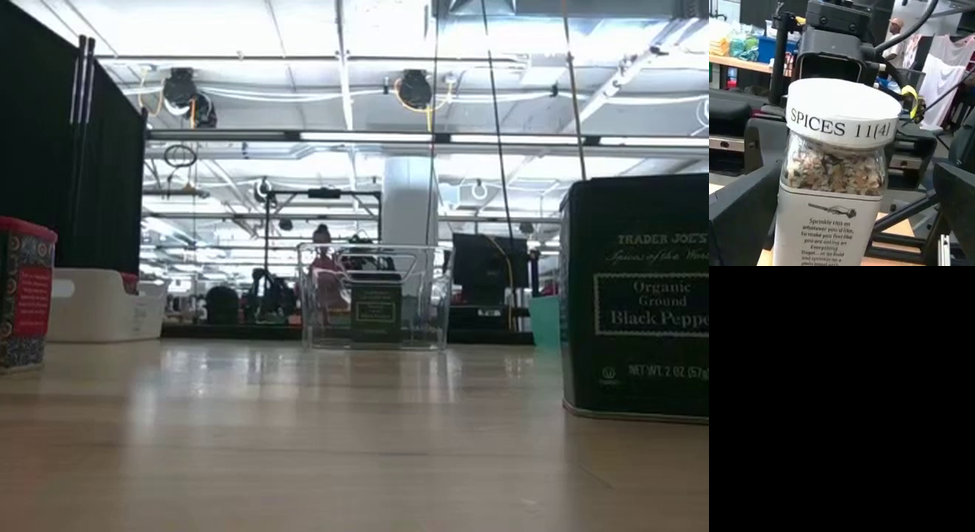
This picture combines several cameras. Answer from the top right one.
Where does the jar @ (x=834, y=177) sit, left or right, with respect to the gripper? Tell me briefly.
Looks like left.
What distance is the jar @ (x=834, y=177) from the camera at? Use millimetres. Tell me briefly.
About 90 millimetres from the camera.
